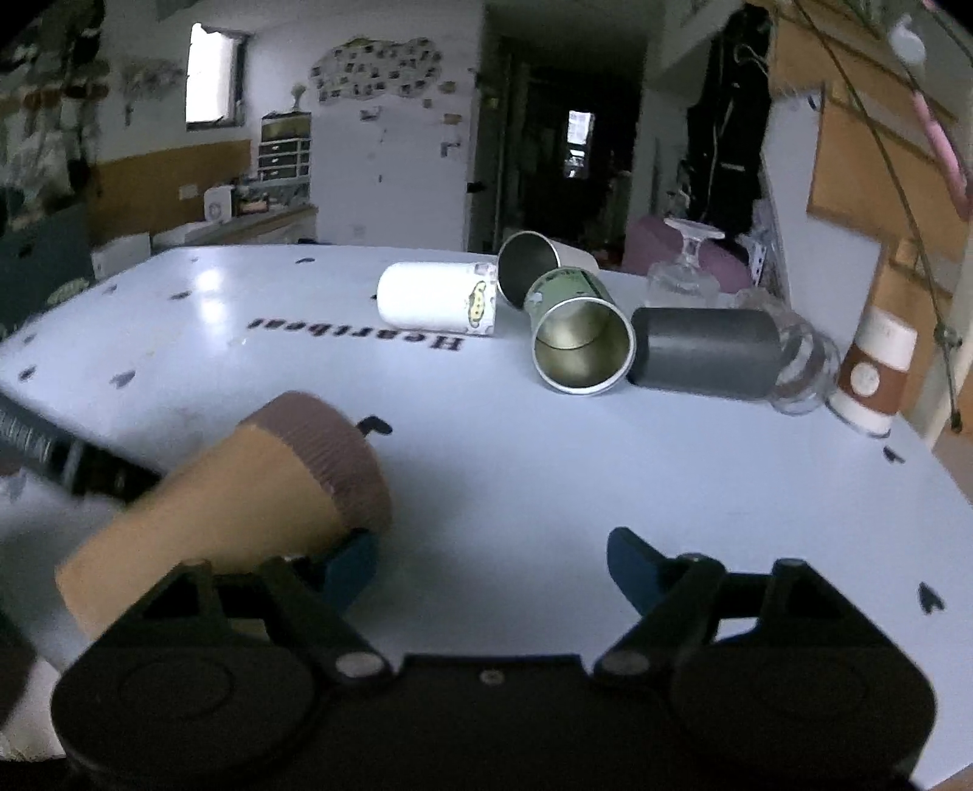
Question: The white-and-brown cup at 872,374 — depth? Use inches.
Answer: 11.3 in

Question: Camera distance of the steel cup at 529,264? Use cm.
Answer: 42.1 cm

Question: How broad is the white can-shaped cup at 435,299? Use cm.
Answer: 5.9 cm

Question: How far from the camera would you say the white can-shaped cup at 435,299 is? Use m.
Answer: 0.354 m

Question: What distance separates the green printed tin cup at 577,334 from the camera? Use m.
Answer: 0.312 m

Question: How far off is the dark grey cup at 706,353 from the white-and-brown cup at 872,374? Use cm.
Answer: 17.2 cm

